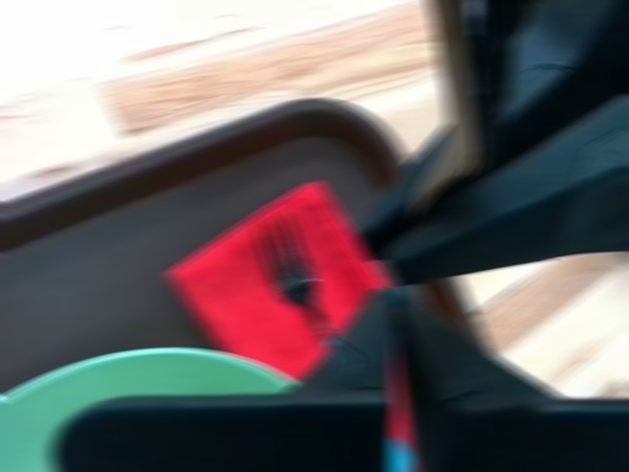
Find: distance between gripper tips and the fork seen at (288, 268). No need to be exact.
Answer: approx 19 cm
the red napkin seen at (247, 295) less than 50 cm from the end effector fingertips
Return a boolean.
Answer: true
